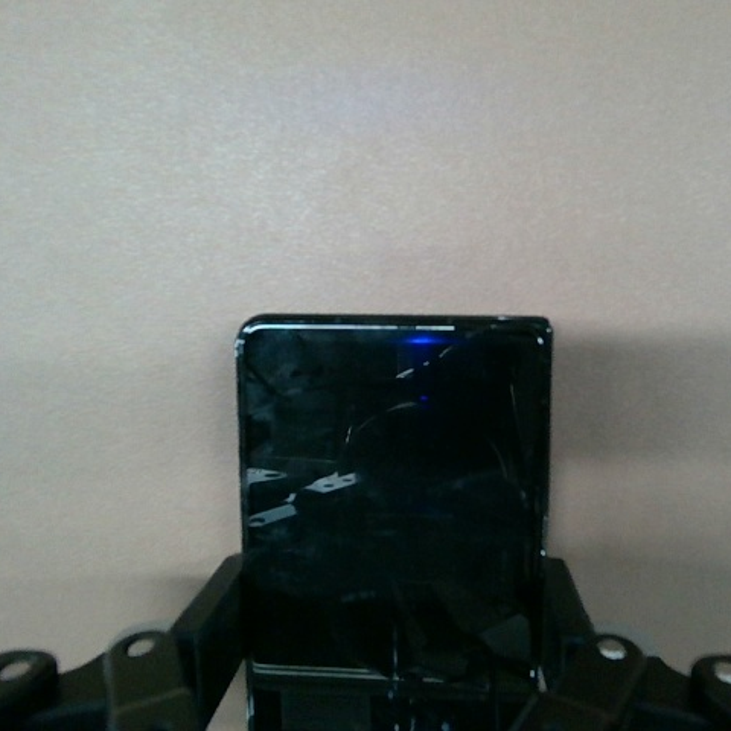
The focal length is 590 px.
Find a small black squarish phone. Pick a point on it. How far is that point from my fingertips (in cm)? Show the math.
Where the fingertips would meet: pixel (399, 582), depth ~ 16.4 cm
Small black squarish phone: pixel (395, 433), depth ~ 13.2 cm
Forward = object depth - fingertip depth = 13.2 - 16.4 = -3.2 cm
Right of the fingertips ~ 0.1 cm
Down from the fingertips ~ -4.5 cm
Straight-line distance = sqrt(forward**2 + right**2 + down**2) = sqrt((-3.2)**2 + 0.1**2 + (-4.5)**2) = 5.5 cm
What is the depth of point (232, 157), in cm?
13.7
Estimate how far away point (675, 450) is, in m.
0.15
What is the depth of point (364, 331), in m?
0.13
